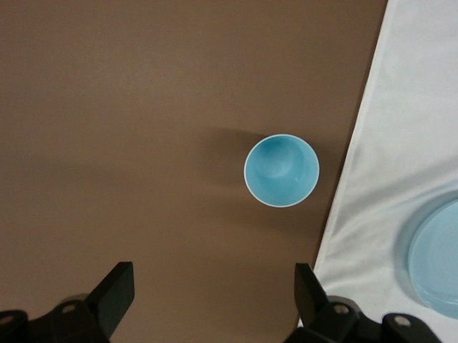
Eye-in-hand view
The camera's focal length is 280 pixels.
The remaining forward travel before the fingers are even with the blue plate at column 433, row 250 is 21.0 cm.
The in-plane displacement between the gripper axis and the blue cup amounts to 7.7 cm to the right and 5.5 cm up.
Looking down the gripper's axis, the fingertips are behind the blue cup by 20.6 cm.
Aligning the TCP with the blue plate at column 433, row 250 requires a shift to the right.
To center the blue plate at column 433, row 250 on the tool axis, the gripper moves 28.8 cm to the right and 6.1 cm down.
